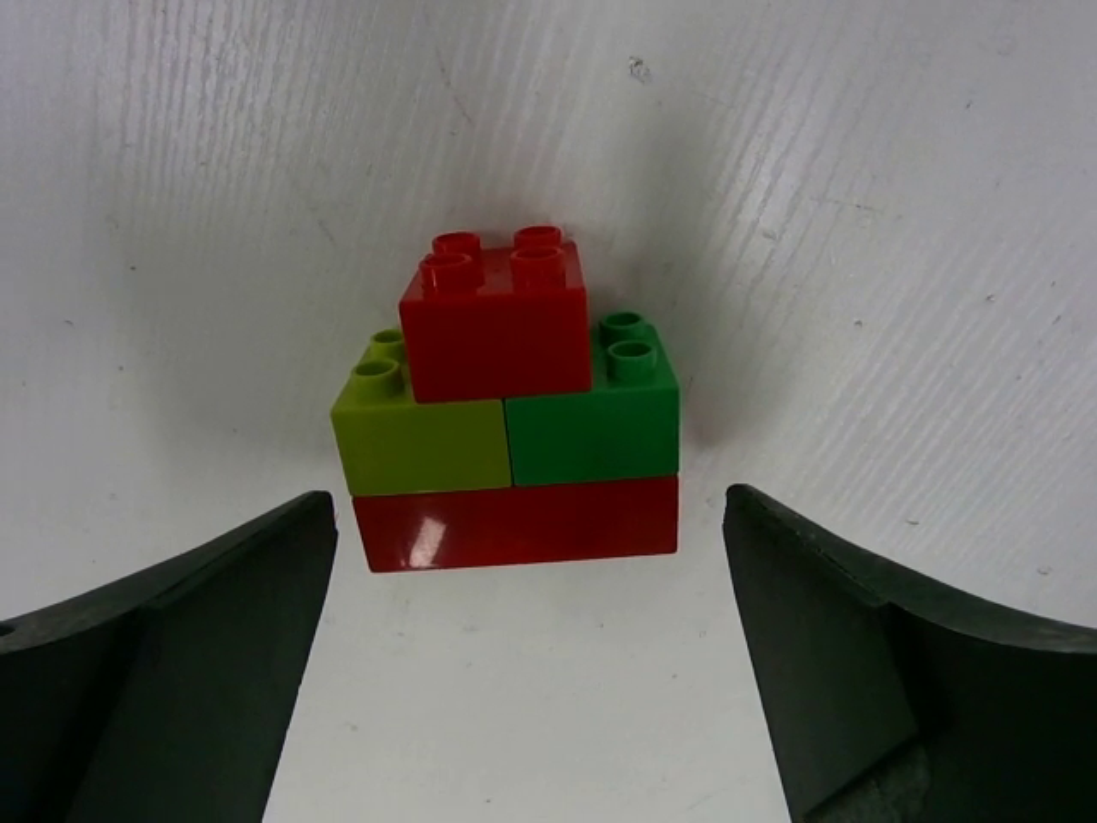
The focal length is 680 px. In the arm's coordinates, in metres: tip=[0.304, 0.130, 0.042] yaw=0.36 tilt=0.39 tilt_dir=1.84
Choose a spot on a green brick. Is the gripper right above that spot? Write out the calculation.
Green brick: at (607, 432)
Going straight down, the gripper lands at: (528, 504)
Gap right in the image ≈ 0.015 m
Gap up in the image ≈ 0.025 m
Image right, in the arm's axes = (cos(yaw), sin(yaw)) = (cos(0.36), sin(0.36)) = (0.936, 0.352)
Image up, in the arm's axes = (-sin(yaw), cos(yaw)) = (-0.352, 0.936)
Move = gap right * image right + gap up * image up = 0.015 * (0.936, 0.352) + 0.025 * (-0.352, 0.936) = (0.005, 0.029) m
New position = tip + move = (0.304, 0.130) + (0.005, 0.029) = (0.309, 0.159) m
Length of the move = sqrt(0.005^2 + 0.029^2) = 0.029 m
Lined up (within 0.02 m)? 0.029 >= 0.02, so no
